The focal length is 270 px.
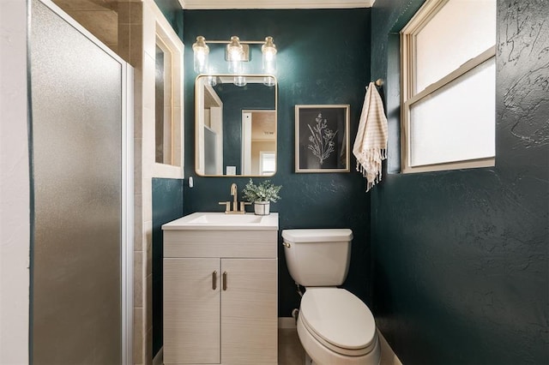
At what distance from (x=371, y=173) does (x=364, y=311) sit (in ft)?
2.72

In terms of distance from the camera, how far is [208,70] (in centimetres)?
199

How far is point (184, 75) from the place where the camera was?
1.98 metres

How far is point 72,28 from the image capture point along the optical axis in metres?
1.02

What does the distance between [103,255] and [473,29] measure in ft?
6.03

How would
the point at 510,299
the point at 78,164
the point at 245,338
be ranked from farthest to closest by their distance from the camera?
the point at 245,338 > the point at 78,164 > the point at 510,299

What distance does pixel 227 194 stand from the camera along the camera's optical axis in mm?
2018

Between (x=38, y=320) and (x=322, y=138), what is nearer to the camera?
(x=38, y=320)

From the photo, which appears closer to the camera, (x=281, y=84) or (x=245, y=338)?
(x=245, y=338)

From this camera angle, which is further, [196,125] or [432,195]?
[196,125]

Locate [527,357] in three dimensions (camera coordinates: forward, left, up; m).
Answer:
(0.74, -0.70, -0.48)

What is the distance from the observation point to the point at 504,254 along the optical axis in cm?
81

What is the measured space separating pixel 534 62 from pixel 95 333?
1815mm

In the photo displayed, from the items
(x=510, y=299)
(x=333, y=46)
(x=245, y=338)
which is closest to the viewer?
(x=510, y=299)

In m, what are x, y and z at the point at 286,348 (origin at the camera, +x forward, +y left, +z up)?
(1.77, -0.08, -1.10)

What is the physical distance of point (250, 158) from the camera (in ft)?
6.55

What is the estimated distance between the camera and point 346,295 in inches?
58.4

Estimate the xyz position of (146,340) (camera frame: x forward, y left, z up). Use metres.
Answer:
(1.43, 0.69, -0.85)

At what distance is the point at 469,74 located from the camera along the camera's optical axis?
3.56ft

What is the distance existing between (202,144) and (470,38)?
1662mm

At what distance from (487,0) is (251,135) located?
142cm

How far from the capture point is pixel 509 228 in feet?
2.60

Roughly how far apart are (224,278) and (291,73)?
4.88ft
